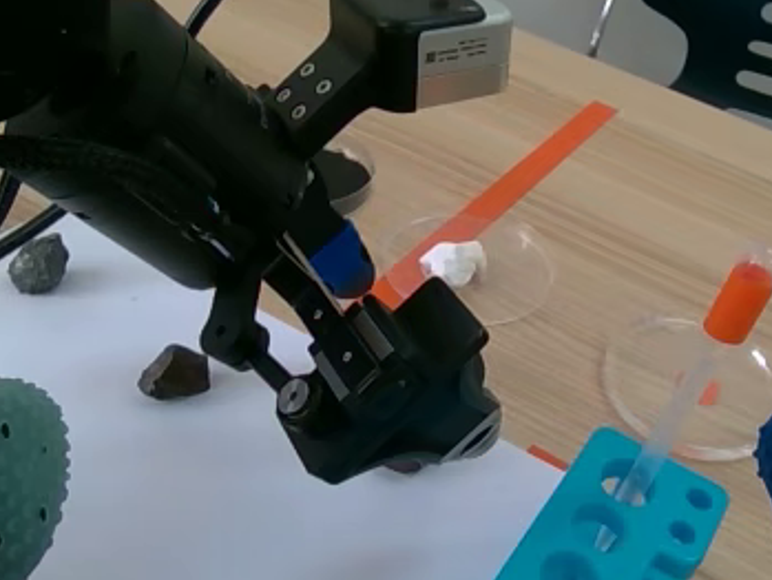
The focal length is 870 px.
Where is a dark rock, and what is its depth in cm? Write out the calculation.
Location: (180, 373)
Opposite edges: (142, 373), (209, 373)
Apparent span = 209 - 142 = 67 px
Real span ≈ 2.7 cm
Depth = focal length · real span / apparent span = 870 · 2.7 / 67 = 35.1 cm
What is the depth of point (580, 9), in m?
1.47
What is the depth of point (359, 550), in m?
0.34
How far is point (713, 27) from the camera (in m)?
1.24
